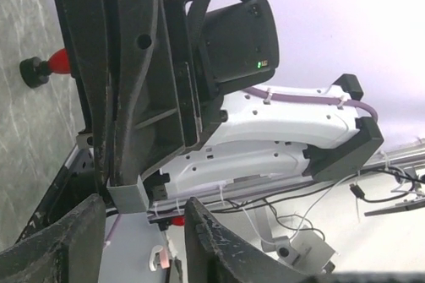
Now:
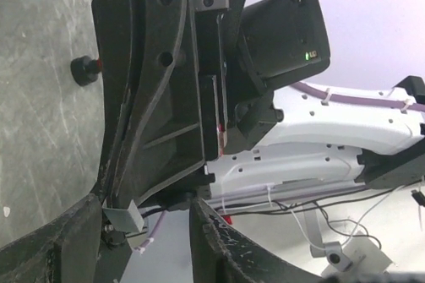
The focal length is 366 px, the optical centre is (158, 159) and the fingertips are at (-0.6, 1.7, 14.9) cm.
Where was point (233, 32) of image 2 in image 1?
[195, 34]
